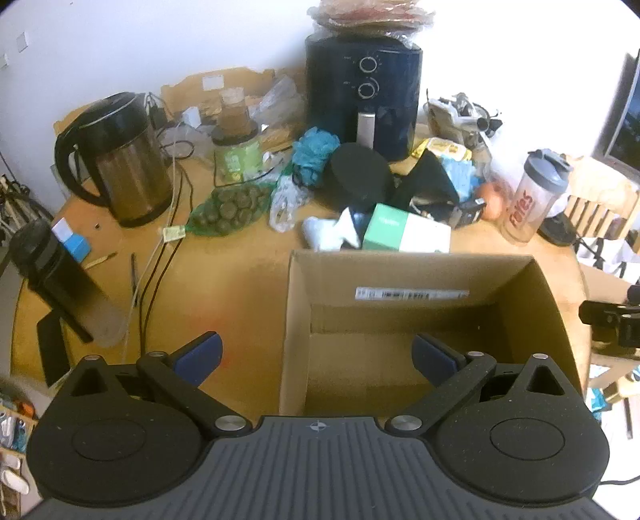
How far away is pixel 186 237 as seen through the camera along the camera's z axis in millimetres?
493

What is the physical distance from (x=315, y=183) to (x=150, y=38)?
79.5 cm

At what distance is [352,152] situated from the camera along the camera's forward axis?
47.6cm

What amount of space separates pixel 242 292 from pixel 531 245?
0.54m

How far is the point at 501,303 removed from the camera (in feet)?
0.97

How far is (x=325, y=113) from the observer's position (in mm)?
528

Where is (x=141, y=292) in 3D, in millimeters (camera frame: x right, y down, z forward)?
(-287, 44, 422)

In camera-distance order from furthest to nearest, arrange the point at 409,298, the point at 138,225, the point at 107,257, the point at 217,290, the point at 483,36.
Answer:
the point at 483,36 > the point at 138,225 > the point at 107,257 > the point at 217,290 > the point at 409,298

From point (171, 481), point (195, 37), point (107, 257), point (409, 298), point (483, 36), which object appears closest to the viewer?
point (171, 481)

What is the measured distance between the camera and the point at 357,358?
0.35m

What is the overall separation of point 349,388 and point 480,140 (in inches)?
23.29

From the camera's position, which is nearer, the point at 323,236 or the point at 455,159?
the point at 323,236

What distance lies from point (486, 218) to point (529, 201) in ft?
0.36

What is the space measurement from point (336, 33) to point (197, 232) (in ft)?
1.44

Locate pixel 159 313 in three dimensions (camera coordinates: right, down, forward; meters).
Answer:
(-0.239, 0.072, 0.401)

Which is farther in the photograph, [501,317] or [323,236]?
[323,236]

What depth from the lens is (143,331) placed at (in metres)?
0.38

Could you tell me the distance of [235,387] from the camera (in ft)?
1.11

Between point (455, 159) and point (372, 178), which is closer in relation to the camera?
point (372, 178)

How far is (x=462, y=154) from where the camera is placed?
23.29 inches

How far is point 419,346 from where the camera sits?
124 mm

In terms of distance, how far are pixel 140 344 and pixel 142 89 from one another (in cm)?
91.4

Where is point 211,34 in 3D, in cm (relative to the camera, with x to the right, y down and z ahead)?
(-32.3, -69.7, 65.6)
